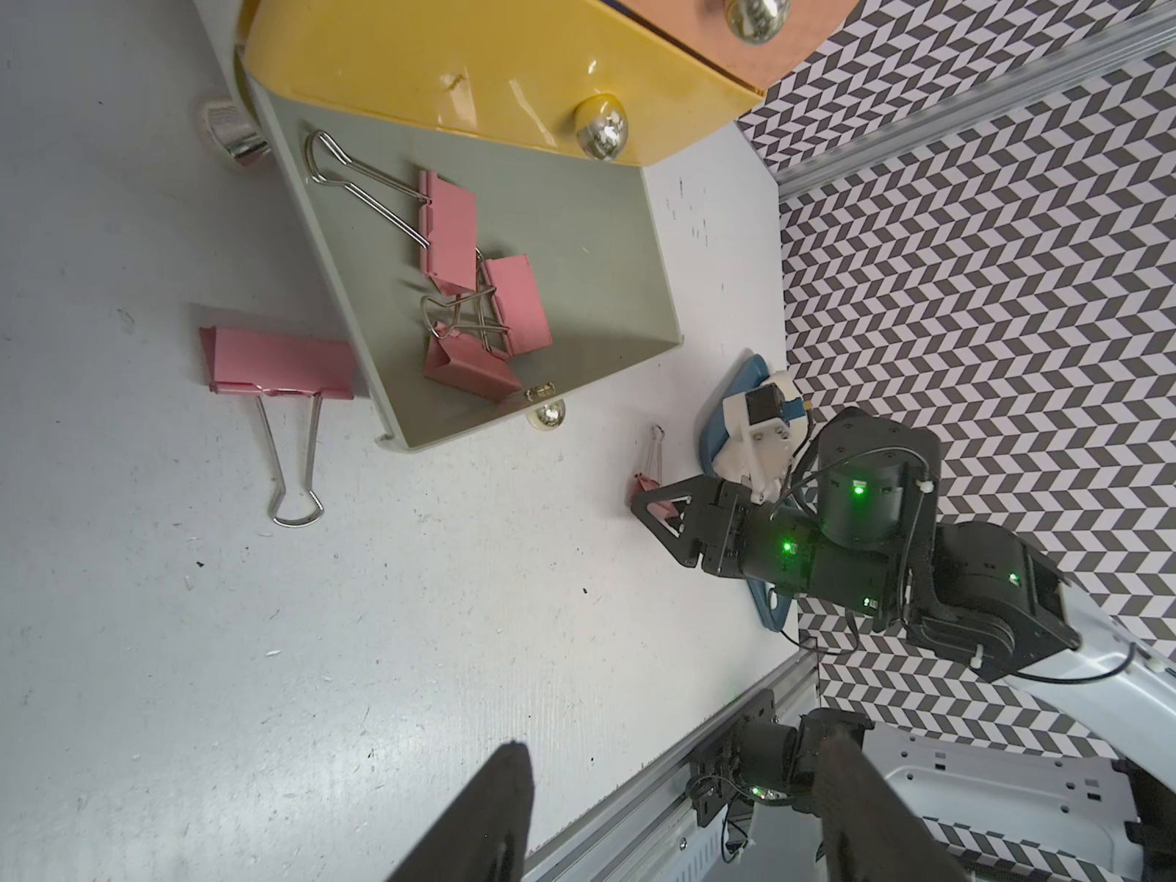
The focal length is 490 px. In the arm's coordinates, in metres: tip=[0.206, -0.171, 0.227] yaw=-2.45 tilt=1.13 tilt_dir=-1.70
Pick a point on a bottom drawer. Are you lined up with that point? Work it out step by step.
Bottom drawer: at (591, 228)
Spot straight below the gripper: (650, 751)
Error right in the picture ≈ 0.133 m (measured parallel to the ground, though from here the point appears left of the landing spot)
Error up in the picture ≈ 0.238 m
Picture right, in the arm's axes = (cos(yaw), sin(yaw)) = (cos(-2.45), sin(-2.45)) = (-0.770, -0.638)
Picture up, in the arm's axes = (-sin(yaw), cos(yaw)) = (0.638, -0.770)
Move = error right * picture right + error up * picture up = 0.133 * (-0.770, -0.638) + 0.238 * (0.638, -0.770) = (0.049, -0.268) m
New position = tip + move = (0.206, -0.171) + (0.049, -0.268) = (0.255, -0.439) m
Distance to move = sqrt(0.049^2 + (-0.268)^2) = 0.272 m
Lined up (within 0.02 m)? 0.272 >= 0.02, so no
